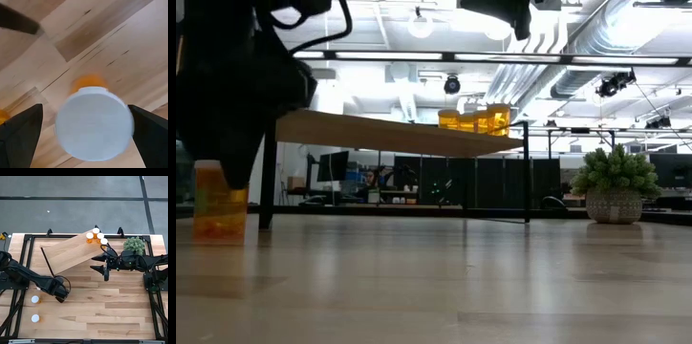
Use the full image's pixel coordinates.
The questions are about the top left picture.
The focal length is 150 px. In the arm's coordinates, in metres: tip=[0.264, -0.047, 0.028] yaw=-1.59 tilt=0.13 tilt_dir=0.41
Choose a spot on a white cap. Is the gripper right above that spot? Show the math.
White cap: at (92, 122)
Where the gripper would land: (87, 111)
Offset right in the picture ≈ 0.002 m
Offset up in the picture ≈ 0.001 m
Picture right, in the arm's axes = (cos(yaw), sin(yaw)) = (cos(-1.59), sin(-1.59)) = (-0.019, -1.000)
Picture up, in the arm's axes = (-sin(yaw), cos(yaw)) = (1.000, -0.019)
Move = offset right × picture right + offset up × picture up = 0.002 × (-0.019, -1.000) + 0.001 × (1.000, -0.019) = (0.001, -0.002) m
New position = tip + move = (0.264, -0.047) + (0.001, -0.002) = (0.265, -0.049) m
Length of the move = √(0.001² + (-0.002)²) = 0.002 m
Lined up (within 0.02 m)? 0.002 < 0.02, so yes
